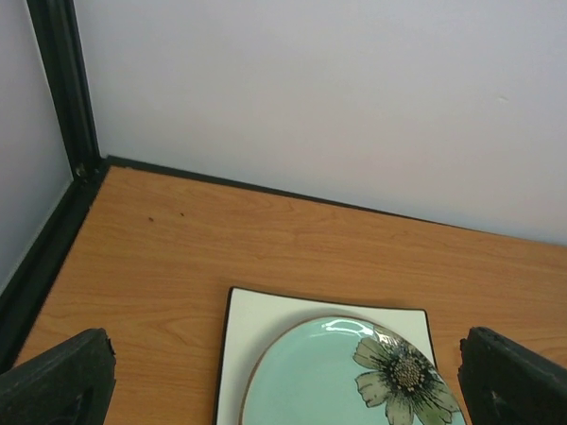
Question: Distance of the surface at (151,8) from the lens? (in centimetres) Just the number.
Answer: 35.7

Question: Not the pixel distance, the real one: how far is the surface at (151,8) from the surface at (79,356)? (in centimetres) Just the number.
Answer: 37.1

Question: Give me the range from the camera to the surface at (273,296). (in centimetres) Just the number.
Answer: 37.2

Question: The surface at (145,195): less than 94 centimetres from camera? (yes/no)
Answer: yes

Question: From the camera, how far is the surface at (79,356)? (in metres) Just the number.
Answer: 0.079

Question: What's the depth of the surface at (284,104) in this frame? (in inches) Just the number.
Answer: 16.9

